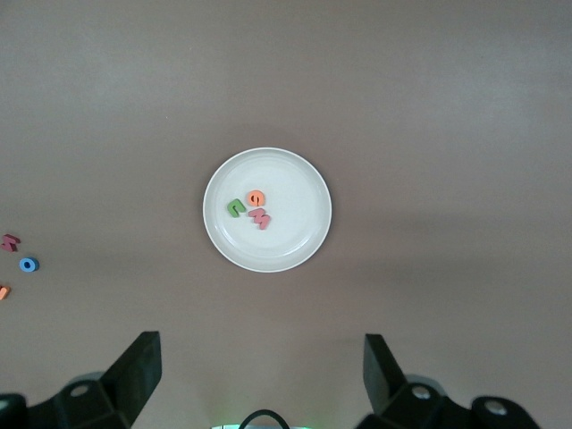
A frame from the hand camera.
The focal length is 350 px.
Going by the picture from the wrist, should the gripper shift up or shift down to point at the plate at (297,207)?
up
Which way should I jog the tool to line it up with the plate, left or right?
right
How far must the end effector move forward until its tips are level with the plate? A rough figure will do.
about 398mm
